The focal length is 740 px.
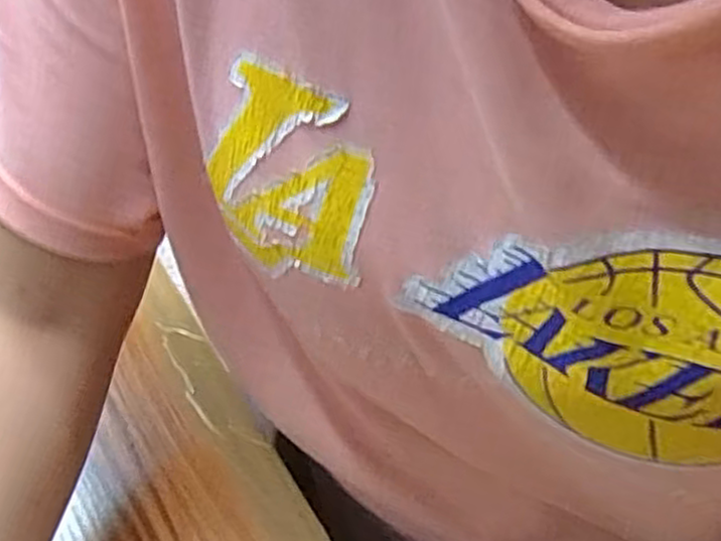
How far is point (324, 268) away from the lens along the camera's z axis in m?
0.241

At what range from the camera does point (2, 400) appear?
0.930ft

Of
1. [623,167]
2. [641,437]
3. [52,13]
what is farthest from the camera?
[52,13]

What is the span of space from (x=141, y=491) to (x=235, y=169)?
260 mm

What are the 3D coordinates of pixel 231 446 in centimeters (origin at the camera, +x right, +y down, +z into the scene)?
(-8.1, 10.9, 44.5)

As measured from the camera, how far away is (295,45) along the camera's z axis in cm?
21.5

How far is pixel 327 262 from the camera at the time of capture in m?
0.239

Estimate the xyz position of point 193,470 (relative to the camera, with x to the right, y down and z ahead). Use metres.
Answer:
(-0.102, 0.121, 0.432)

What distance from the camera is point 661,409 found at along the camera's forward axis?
0.653ft

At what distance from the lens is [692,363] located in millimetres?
191

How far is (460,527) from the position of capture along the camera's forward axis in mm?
355

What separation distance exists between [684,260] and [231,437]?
0.321 m

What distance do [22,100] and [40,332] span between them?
3.77 inches

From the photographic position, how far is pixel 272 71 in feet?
0.722

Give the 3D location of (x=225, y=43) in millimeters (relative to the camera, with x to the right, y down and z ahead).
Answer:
(-42, -69, 223)

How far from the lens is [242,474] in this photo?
17.09 inches

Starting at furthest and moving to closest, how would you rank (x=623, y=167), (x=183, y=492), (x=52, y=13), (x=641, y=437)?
(x=183, y=492) > (x=52, y=13) > (x=641, y=437) > (x=623, y=167)

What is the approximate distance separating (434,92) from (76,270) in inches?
6.78

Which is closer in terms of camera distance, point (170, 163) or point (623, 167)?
point (623, 167)

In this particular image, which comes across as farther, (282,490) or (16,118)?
(282,490)

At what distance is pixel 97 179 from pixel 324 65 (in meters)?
0.106

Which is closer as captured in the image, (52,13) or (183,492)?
(52,13)
